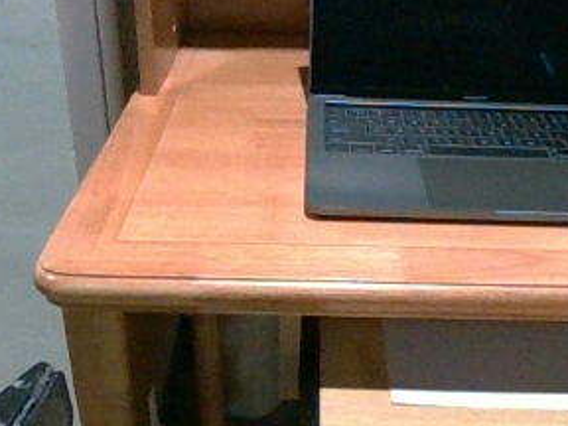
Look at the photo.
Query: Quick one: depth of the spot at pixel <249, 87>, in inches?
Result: The depth is 26.0 inches.
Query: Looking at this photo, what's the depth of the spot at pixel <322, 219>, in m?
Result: 0.469 meters from the camera.
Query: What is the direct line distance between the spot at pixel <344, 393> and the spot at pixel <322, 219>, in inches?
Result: Looks like 4.0 inches.
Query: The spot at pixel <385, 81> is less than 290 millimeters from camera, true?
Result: No
